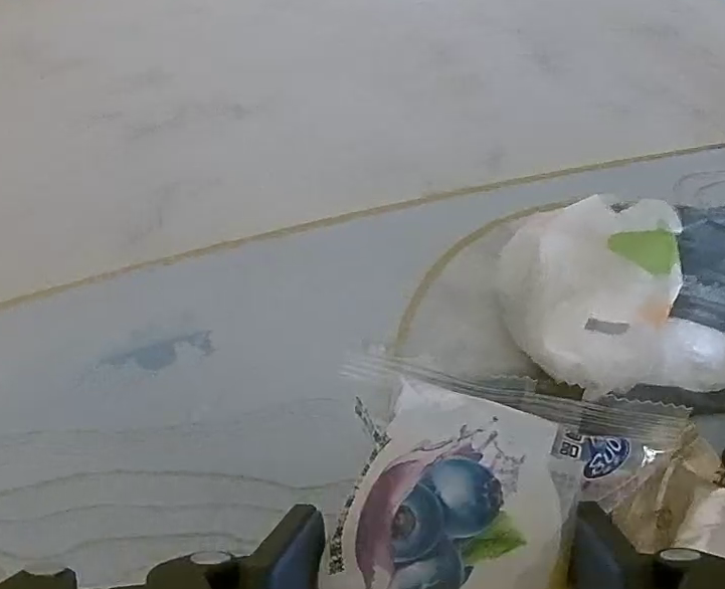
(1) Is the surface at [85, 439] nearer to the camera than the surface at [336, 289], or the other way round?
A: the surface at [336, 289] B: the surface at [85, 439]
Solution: B
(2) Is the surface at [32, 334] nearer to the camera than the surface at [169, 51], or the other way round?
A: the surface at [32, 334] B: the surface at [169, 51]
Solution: A
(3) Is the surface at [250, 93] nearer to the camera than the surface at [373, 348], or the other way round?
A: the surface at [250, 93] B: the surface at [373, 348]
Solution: B
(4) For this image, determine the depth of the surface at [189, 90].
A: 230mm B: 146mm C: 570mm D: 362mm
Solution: D
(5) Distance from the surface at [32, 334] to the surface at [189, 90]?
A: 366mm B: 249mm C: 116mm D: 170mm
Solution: D
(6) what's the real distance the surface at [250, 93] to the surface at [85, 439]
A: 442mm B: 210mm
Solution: B
